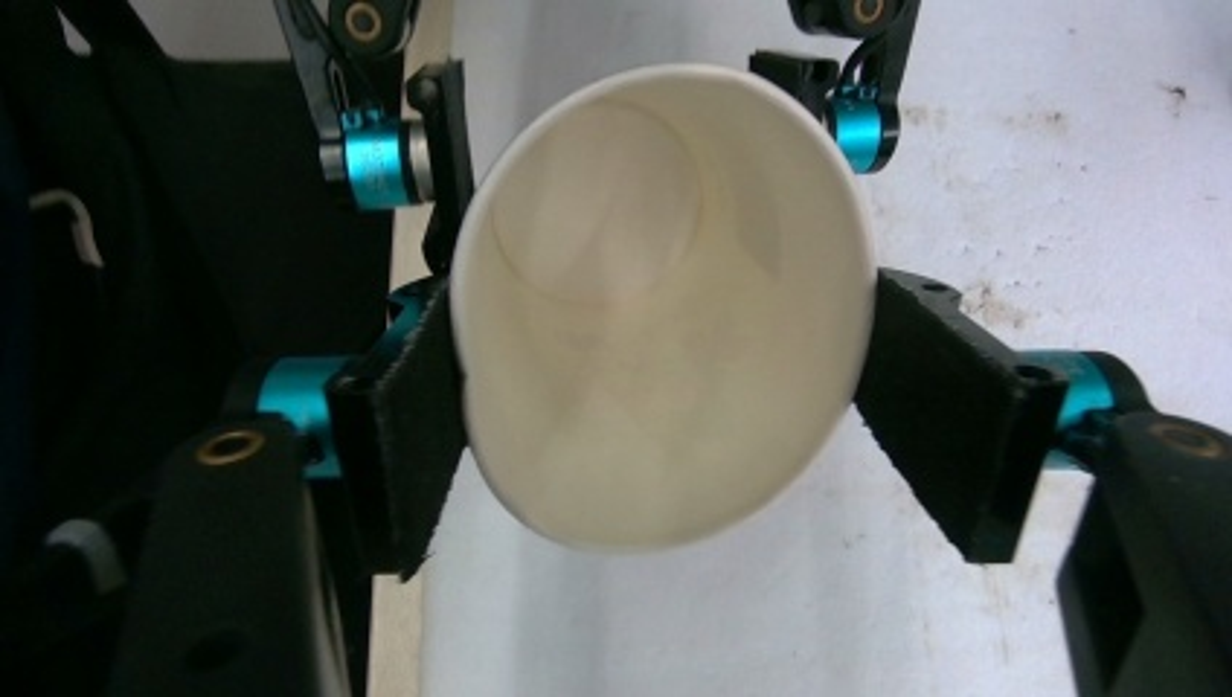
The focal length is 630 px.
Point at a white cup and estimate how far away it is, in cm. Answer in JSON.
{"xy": [663, 280], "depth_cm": 13.9}
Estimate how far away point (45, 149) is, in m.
0.263
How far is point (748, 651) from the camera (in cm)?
17.5
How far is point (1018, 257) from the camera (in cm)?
20.8
